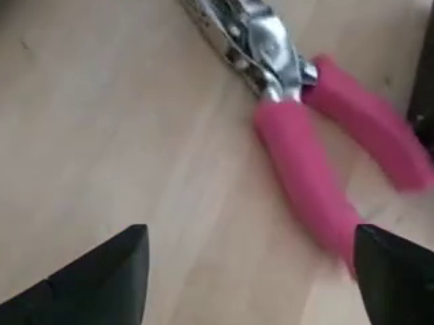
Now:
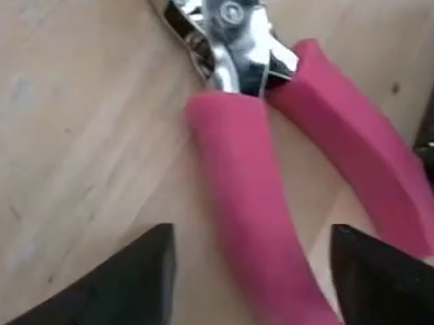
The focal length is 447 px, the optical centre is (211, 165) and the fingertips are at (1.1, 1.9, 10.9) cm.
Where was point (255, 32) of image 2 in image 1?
[288, 56]
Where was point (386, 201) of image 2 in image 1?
[393, 158]
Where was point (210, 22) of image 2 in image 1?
[258, 56]
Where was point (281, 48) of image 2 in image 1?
[305, 63]
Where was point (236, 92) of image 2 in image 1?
[282, 100]
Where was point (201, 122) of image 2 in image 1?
[262, 124]
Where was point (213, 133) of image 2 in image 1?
[272, 129]
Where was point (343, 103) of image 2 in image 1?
[354, 96]
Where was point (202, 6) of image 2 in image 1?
[250, 45]
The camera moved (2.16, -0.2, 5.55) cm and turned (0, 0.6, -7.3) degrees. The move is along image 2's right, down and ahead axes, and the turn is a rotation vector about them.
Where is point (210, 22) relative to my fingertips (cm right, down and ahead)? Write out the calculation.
Same point in image 1: (258, 56)
Lens distortion: small
With the camera's turn undone = (258, 56) rotated by (0, -0.6, 7.3) degrees = (267, 63)
Parallax in x = 267 - 210 = 57 px
Pixels from centre = 267 - 211 = 56 px
Depth = (focal length * move right - pixels from centre * move ahead) / parallax = (447 * 2.16 - 56 * 5.55) / 57 = (965.52 - 310.8) / 57 = 654.72 / 57 = 11.5 cm
Right of the camera = (x - centre x) * depth / focal length = (210 - 211) * 11.5 / 447 = 0.0 cm
Down from the camera = (y - centre y) * depth / focal length = (22 - 165) * 11.5 / 447 = -3.7 cm
Offset = (right, down, depth) - fingertips = (0.0, -3.7, 11.5) - (1.1, 1.9, 10.9) = (-1.1, -5.6, 0.6) cm
Between the fingers? no
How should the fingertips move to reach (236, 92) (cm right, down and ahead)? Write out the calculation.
Same point in image 1: (282, 100)
Lens distortion: small
With the camera's turn undone = (282, 100) rotated by (0, -0.6, 7.3) degrees = (285, 109)
Parallax in x = 285 - 236 = 49 px
Pixels from centre = 285 - 211 = 74 px
Depth = (focal length * move right - pixels from centre * move ahead) / parallax = (447 * 2.16 - 74 * 5.55) / 49 = (965.52 - 410.7) / 49 = 554.82 / 49 = 11.3 cm
Right of the camera = (x - centre x) * depth / focal length = (236 - 211) * 11.3 / 447 = 0.6 cm
Down from the camera = (y - centre y) * depth / focal length = (92 - 165) * 11.3 / 447 = -1.8 cm
Offset = (right, down, depth) - fingertips = (0.6, -1.8, 11.3) - (1.1, 1.9, 10.9) = (-0.5, -3.7, 0.4) cm
Between the fingers? no
